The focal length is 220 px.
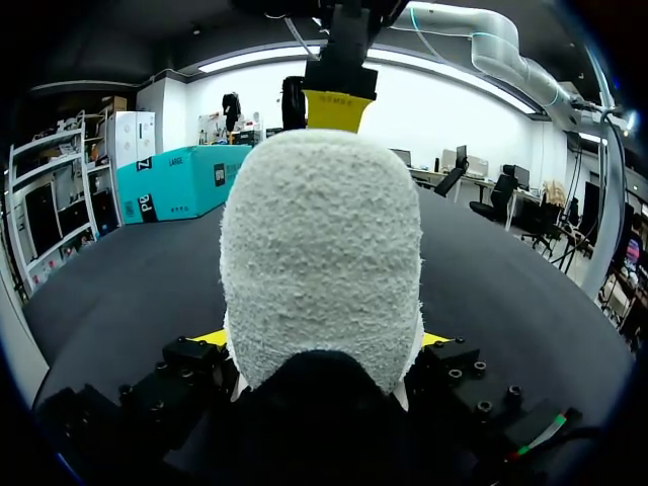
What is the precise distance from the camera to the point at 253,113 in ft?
8.953

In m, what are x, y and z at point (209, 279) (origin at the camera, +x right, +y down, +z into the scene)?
(-0.118, 0.033, 0.200)

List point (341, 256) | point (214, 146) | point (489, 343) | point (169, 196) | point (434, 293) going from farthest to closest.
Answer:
point (214, 146), point (169, 196), point (434, 293), point (489, 343), point (341, 256)

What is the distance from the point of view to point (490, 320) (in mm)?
139

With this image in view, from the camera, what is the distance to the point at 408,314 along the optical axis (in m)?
0.061

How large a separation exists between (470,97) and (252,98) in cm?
376.2

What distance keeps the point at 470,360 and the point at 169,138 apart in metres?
3.891

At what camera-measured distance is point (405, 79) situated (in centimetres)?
240.9

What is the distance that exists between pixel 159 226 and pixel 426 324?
19.66 inches

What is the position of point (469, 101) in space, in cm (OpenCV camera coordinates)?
(261.3, -260.2, 242.9)

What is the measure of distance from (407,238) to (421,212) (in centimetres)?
44.7

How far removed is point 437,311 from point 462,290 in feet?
0.167

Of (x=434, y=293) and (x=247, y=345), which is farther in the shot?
(x=434, y=293)

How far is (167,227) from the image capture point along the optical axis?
357mm

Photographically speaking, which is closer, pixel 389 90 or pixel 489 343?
pixel 489 343

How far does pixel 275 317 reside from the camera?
5.7cm

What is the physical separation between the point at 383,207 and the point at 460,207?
2.078 ft

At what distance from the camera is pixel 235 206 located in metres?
0.056

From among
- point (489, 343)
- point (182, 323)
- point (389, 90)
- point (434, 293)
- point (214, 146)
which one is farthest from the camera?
point (389, 90)

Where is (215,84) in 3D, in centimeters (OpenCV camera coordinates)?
(-181.6, -278.6, 249.2)

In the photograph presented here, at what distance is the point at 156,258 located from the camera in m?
0.237

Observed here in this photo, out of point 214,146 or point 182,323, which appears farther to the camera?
point 214,146

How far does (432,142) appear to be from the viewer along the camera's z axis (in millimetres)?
2790
